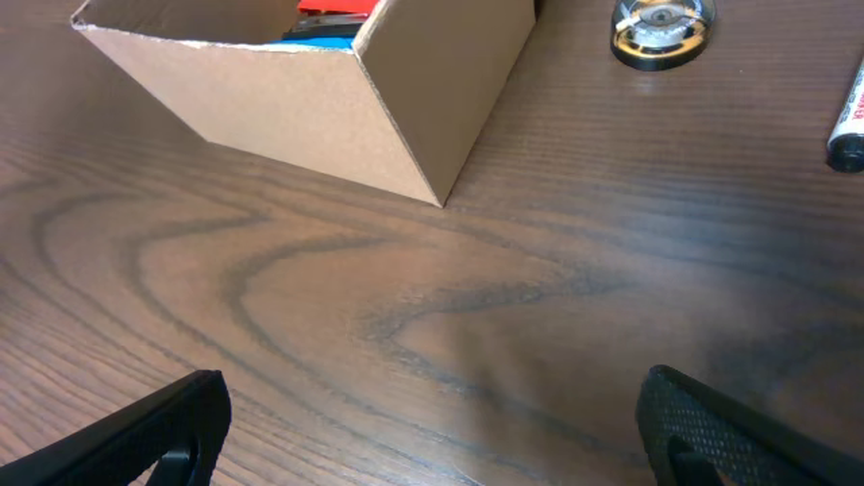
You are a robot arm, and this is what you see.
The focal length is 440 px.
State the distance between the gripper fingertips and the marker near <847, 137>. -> The fingertips are 19 cm from the marker near <847, 137>.
